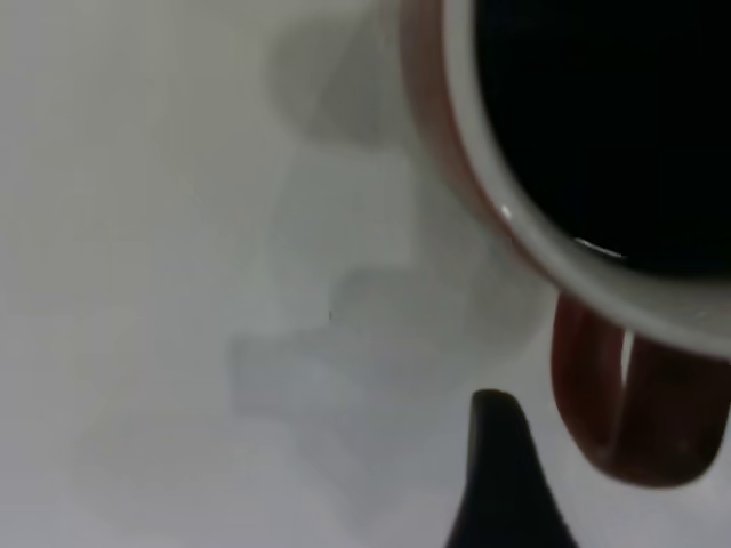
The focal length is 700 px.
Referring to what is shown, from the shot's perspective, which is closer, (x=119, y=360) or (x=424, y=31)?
(x=424, y=31)

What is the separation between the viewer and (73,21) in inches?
7.19

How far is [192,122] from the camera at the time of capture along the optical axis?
187 mm

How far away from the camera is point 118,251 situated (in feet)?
0.656

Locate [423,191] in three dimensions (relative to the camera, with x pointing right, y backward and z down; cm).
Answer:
(1.3, -18.6, -2.4)

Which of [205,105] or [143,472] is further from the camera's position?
[143,472]

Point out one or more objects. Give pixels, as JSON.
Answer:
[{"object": "handle", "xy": [640, 417]}]

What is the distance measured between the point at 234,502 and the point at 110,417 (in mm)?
47

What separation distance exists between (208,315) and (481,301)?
7.8cm

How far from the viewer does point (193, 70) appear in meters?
0.183

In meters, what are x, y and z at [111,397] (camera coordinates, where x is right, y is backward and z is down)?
(-0.079, -0.214, 0.035)

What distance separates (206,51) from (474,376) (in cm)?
11.4

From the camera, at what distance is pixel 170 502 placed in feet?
0.731

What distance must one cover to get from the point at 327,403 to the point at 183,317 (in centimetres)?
4.9

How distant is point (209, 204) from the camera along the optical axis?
0.634 feet

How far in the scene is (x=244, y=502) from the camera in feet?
0.721

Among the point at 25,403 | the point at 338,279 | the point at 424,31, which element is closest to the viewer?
the point at 424,31

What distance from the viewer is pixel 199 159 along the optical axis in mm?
190
